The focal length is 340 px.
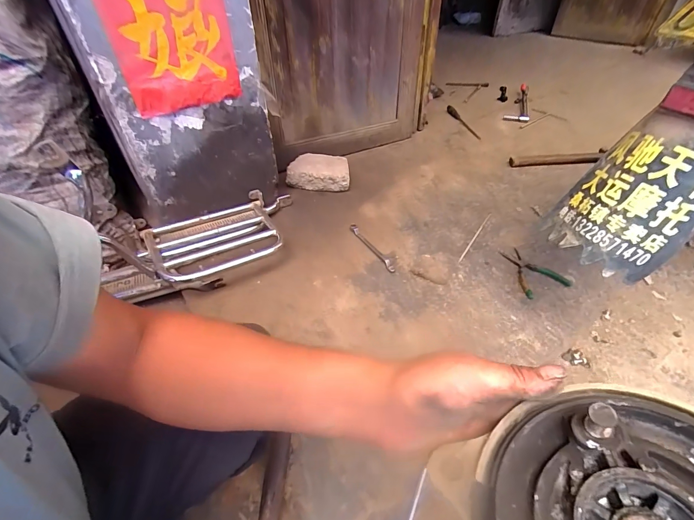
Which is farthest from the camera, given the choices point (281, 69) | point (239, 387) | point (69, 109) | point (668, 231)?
point (281, 69)

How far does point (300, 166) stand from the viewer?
120.5 centimetres

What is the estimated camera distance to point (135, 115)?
2.542ft

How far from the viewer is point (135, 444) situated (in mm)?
357

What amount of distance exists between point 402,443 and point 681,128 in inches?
25.66

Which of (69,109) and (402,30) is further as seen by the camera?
(402,30)

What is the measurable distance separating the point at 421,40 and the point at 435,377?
1.49 metres

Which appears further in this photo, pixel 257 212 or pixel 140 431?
pixel 257 212

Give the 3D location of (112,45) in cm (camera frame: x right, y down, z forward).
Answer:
(-48.2, -44.1, 70.6)

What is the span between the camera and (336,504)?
1.890 feet

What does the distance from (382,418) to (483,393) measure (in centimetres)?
7.3

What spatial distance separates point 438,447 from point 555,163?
4.875ft

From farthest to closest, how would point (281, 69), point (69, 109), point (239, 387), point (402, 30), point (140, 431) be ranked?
point (402, 30) → point (281, 69) → point (69, 109) → point (140, 431) → point (239, 387)

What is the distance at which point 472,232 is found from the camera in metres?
1.09

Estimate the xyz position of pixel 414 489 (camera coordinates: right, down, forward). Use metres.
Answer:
(0.114, 0.387, 0.579)

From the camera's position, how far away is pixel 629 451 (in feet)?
0.65

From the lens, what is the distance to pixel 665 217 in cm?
55.6

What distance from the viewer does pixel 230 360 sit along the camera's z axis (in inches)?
11.50

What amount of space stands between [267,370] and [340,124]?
1.21 meters

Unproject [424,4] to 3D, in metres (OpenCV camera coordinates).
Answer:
(0.291, -0.966, 1.295)

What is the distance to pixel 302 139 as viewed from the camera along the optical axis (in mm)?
1267

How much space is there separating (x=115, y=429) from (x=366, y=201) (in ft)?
3.21
